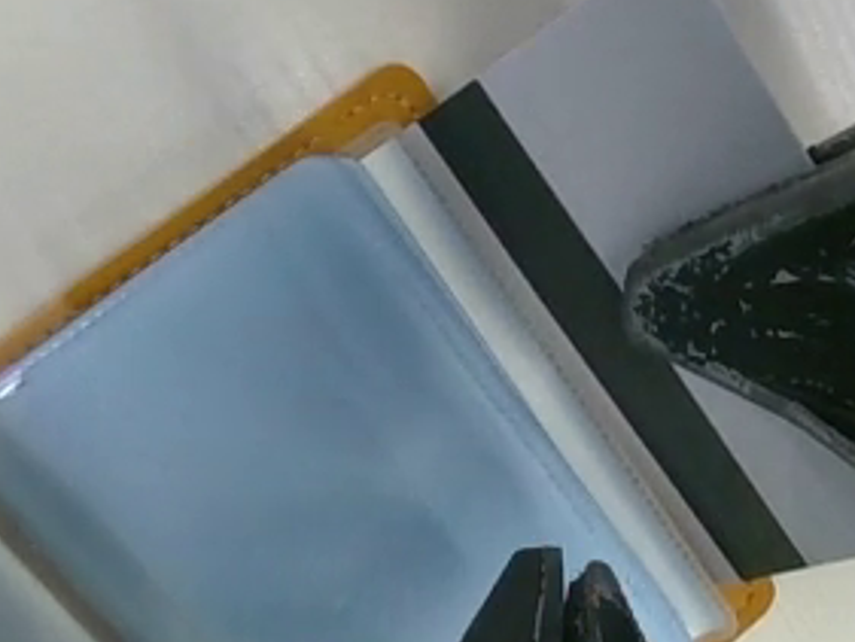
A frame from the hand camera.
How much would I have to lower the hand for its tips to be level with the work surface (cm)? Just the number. 3.4
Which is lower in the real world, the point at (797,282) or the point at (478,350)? point at (478,350)
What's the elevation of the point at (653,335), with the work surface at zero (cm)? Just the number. 2.7
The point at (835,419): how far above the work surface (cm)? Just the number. 4.7
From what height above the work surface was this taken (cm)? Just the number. 17.0
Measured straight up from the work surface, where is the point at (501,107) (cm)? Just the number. 1.8
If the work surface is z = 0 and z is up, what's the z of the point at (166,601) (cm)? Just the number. 0.0
